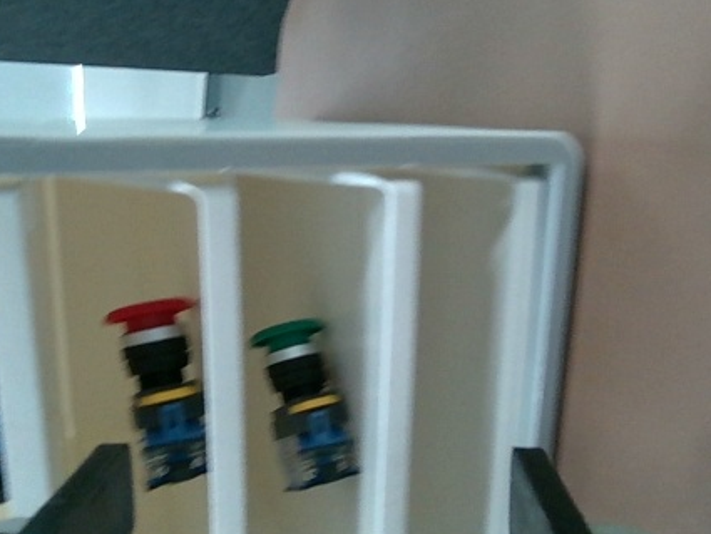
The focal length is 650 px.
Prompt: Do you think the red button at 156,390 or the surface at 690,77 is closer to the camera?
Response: The surface at 690,77 is closer to the camera.

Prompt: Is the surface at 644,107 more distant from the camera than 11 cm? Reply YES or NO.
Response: YES

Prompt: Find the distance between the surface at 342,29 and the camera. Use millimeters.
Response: I'd estimate 505 mm.

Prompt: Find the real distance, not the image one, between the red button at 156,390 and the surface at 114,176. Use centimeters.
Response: ~15.3 cm

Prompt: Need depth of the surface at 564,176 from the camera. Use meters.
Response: About 0.272 m.

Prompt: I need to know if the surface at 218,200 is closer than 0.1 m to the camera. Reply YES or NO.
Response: NO

